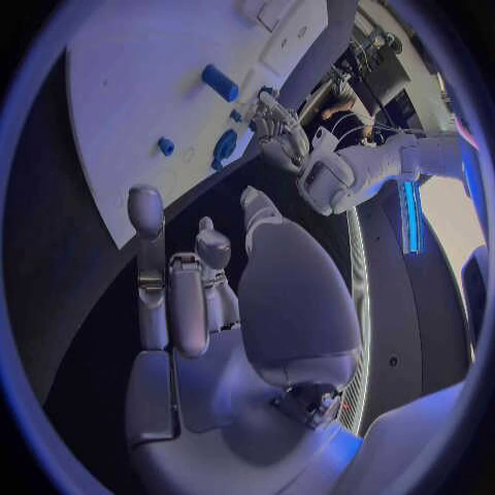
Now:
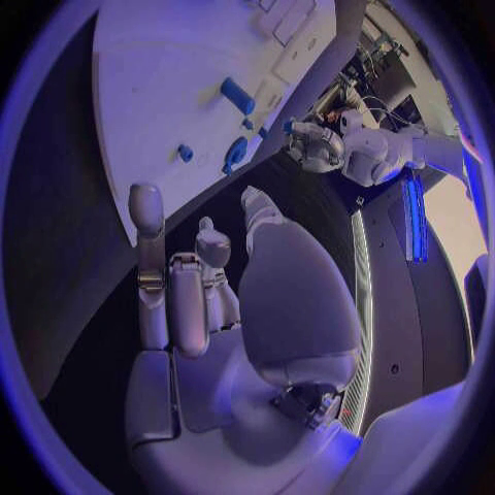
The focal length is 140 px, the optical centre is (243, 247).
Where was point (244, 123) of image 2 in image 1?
[232, 114]
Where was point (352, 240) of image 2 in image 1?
[348, 239]
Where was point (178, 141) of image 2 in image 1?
[158, 135]
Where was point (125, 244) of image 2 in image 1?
[111, 246]
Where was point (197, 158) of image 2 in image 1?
[182, 153]
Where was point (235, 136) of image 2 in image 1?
[223, 129]
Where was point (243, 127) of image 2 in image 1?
[231, 119]
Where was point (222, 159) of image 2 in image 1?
[210, 154]
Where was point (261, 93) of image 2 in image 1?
[249, 82]
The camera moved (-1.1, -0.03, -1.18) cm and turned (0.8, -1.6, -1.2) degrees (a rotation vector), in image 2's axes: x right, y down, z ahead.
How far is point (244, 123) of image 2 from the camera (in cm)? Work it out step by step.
Same point in image 1: (232, 114)
Lens distortion: too large to triangulate
Depth ≈ 21.2 cm
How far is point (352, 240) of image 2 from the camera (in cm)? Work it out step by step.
Same point in image 1: (348, 239)
Lens distortion: too large to triangulate
Depth ≈ 191.7 cm
